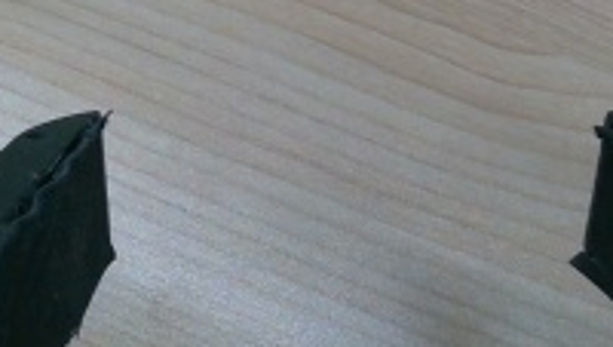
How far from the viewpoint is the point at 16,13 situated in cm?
15.5

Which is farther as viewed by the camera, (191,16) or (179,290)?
(191,16)

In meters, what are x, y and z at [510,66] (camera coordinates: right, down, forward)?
(0.049, -0.026, 0.160)

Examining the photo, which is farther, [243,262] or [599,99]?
[599,99]

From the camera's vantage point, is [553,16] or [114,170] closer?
[114,170]

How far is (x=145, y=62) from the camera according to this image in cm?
15.3

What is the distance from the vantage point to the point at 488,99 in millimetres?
155

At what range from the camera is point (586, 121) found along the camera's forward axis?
15.5cm

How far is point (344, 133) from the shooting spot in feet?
0.490

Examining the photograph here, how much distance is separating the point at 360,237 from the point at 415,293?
15 millimetres

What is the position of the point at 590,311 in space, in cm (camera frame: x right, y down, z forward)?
(5.7, 2.7, 13.7)

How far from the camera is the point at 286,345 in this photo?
0.428 feet

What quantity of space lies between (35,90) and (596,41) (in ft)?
0.444

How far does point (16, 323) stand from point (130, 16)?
0.104 m

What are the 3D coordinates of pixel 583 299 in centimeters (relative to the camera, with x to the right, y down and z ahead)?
(5.6, 2.5, 13.9)

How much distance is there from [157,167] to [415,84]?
0.203 feet

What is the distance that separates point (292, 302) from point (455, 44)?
74 millimetres

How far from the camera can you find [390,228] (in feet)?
0.463

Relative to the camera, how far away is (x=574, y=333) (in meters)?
0.136

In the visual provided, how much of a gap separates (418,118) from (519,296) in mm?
43

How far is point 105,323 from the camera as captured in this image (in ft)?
0.423
